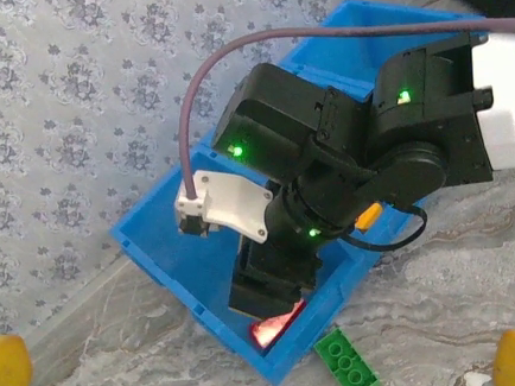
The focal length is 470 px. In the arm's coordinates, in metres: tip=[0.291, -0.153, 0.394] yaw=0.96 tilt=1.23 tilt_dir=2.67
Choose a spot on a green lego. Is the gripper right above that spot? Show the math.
Green lego: at (348, 367)
Where the gripper would land: below the picture
Offset right in the picture ≈ -0.045 m
Offset up in the picture ≈ 0.139 m
Picture right, in the arm's axes = (cos(yaw), sin(yaw)) = (cos(0.96), sin(0.96)) = (0.574, 0.819)
Picture up, in the arm's axes = (-sin(yaw), cos(yaw)) = (-0.819, 0.574)
Move = offset right · picture right + offset up · picture up = -0.045 · (0.574, 0.819) + 0.139 · (-0.819, 0.574) = (-0.140, 0.043) m
Target = tip + move = (0.291, -0.153) + (-0.140, 0.043) = (0.151, -0.110) m
Distance to move = √((-0.140)² + 0.043²) = 0.146 m
Lined up (within 0.02 m)? 0.146 ≥ 0.02, so no
